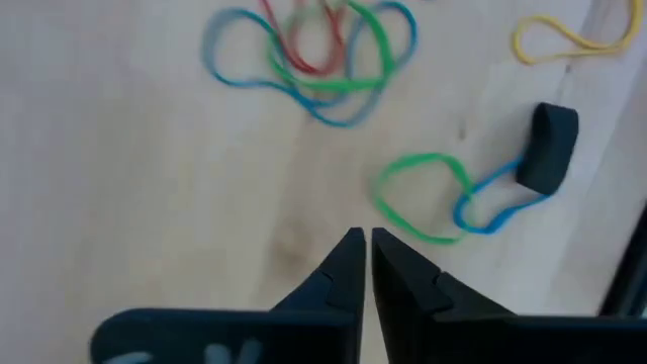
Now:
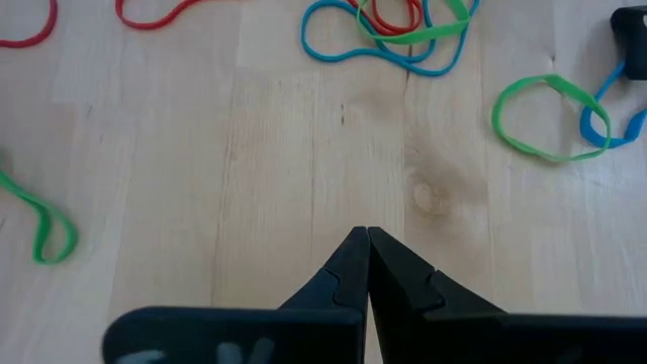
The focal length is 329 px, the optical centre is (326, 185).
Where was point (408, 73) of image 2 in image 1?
[310, 116]
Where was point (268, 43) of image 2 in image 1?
[170, 48]
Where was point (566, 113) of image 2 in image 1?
[448, 193]
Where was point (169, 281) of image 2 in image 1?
[44, 261]
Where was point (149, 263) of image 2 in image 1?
[25, 242]
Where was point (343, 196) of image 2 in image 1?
[214, 222]
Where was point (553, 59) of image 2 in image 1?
[461, 136]
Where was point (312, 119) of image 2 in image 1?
[201, 144]
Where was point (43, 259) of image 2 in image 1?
out of view
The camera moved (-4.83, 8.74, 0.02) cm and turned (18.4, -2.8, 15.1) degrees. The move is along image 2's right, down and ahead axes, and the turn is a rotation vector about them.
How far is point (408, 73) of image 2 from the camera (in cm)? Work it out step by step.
Same point in image 1: (310, 116)
Lens distortion: small
Without the rotation = (310, 116) rotated by (-18.4, 2.8, -15.1) degrees = (323, 226)
Disparity in y = 226 − 73 = 153 px
Pixels from centre = 226 − 185 = 41 px
Depth = (focal length × move down − pixels from centre × move ahead) ÷ disparity = (329 × 8.74 − 41 × 0.02) ÷ 153 = (2875.46 − 0.82) ÷ 153 = 2874.64 ÷ 153 = 18.8 cm
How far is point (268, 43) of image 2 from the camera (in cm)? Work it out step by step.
Same point in image 1: (170, 48)
Lens distortion: small
Without the rotation = (170, 48) rotated by (-18.4, 2.8, -15.1) degrees = (183, 200)
Disparity in y = 200 − 43 = 157 px
Pixels from centre = 200 − 185 = 15 px
Depth = (focal length × move down − pixels from centre × move ahead) ÷ disparity = (329 × 8.74 − 15 × 0.02) ÷ 157 = (2875.46 − 0.3) ÷ 157 = 2875.16 ÷ 157 = 18.3 cm
